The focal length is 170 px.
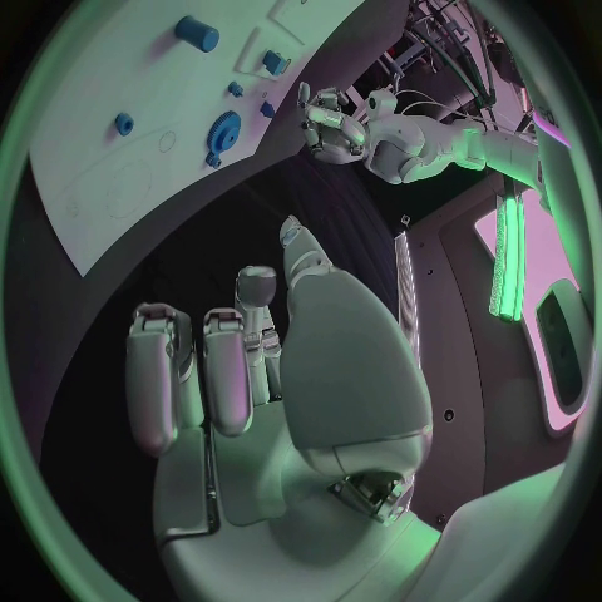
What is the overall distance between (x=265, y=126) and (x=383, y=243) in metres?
2.237

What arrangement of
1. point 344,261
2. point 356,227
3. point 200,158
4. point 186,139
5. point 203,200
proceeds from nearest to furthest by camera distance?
1. point 186,139
2. point 200,158
3. point 203,200
4. point 344,261
5. point 356,227

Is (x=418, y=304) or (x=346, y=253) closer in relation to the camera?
(x=346, y=253)

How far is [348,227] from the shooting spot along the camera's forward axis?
1.352 m

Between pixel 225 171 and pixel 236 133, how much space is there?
0.410 ft

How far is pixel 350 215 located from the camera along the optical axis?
150.7 cm

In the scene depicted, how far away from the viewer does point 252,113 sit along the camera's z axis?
217mm

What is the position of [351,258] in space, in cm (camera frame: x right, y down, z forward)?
(41.6, -25.1, 121.1)

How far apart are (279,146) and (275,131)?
4.31 inches

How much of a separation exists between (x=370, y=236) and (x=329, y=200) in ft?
2.512

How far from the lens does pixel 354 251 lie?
1285 millimetres

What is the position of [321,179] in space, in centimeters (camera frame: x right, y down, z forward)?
(22.0, -83.4, 130.9)

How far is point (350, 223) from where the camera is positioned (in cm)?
143.3

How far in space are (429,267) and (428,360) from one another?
1.135m

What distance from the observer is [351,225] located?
143.8 cm

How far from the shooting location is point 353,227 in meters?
1.443

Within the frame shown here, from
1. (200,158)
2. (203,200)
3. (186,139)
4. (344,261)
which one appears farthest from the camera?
(344,261)

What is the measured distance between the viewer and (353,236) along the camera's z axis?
1371 millimetres

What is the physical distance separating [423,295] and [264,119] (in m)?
2.135

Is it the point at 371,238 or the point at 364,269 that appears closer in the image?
the point at 364,269

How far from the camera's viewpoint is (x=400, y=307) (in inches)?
69.61

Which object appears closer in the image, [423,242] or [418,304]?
[418,304]

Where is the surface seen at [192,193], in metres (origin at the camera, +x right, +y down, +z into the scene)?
(-0.196, -0.162, 0.260)
